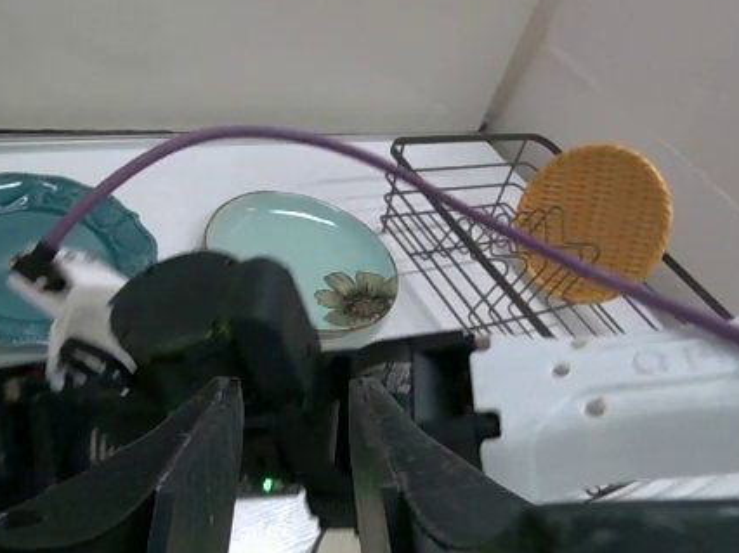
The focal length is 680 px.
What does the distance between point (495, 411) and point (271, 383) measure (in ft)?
0.299

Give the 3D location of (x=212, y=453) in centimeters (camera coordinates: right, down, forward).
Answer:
(-2.8, 3.2, 11.8)

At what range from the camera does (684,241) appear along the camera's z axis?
2.908 feet

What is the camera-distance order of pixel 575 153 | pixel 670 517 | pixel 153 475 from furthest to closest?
1. pixel 575 153
2. pixel 153 475
3. pixel 670 517

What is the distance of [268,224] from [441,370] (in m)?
0.441

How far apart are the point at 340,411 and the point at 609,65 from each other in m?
0.790

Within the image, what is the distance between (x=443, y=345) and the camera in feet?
1.002

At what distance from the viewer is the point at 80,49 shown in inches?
26.19

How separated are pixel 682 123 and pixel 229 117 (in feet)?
1.824

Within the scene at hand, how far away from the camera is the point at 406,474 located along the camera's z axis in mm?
89

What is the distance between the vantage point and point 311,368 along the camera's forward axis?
0.934ft

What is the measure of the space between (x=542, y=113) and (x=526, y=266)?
1.038 feet

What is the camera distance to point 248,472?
0.284 m

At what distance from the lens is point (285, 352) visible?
0.254 metres

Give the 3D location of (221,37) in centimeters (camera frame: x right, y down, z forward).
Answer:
(-16.2, -26.0, 74.2)

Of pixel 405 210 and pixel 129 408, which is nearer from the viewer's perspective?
pixel 129 408

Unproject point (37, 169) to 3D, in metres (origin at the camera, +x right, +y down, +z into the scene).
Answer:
(-0.325, -0.105, 0.646)

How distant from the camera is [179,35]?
71.3 cm

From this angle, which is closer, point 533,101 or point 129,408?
point 129,408

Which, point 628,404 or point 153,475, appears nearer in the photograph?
point 153,475

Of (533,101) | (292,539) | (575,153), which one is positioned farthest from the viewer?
(533,101)

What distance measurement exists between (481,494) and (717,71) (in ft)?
2.908

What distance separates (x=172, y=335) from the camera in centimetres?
24.0
